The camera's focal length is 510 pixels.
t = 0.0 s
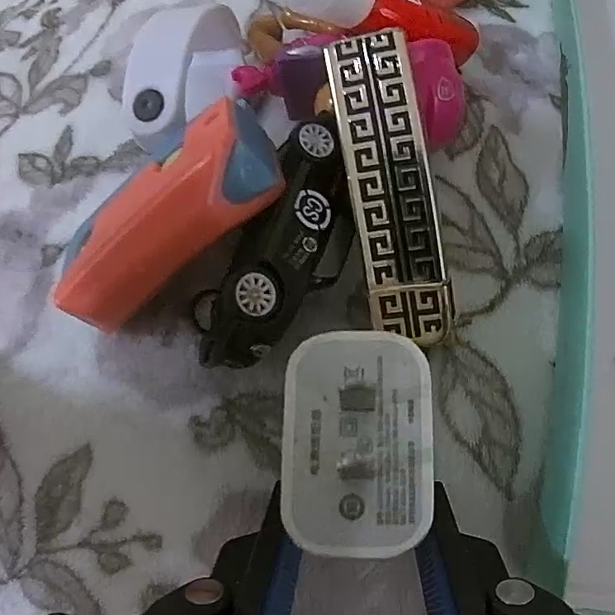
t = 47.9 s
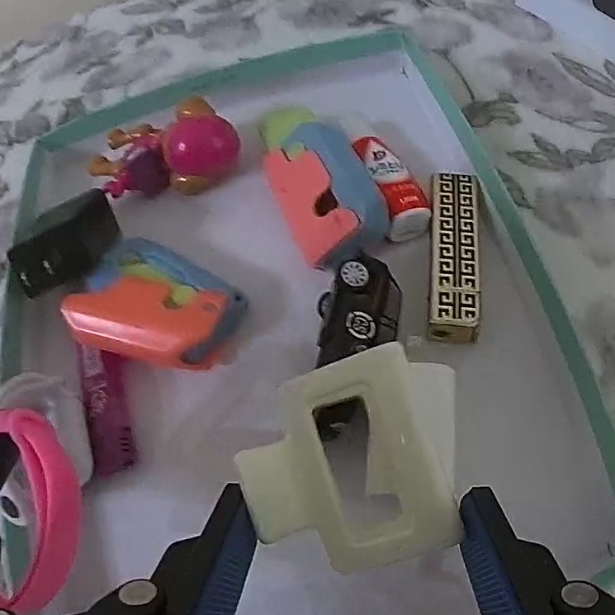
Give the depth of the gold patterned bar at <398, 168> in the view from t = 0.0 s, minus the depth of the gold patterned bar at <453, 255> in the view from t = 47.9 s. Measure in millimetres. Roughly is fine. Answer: -90 mm
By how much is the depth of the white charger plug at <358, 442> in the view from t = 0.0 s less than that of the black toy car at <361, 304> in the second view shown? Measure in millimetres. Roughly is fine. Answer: 88 mm
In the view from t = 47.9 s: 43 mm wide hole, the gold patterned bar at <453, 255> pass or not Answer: Yes
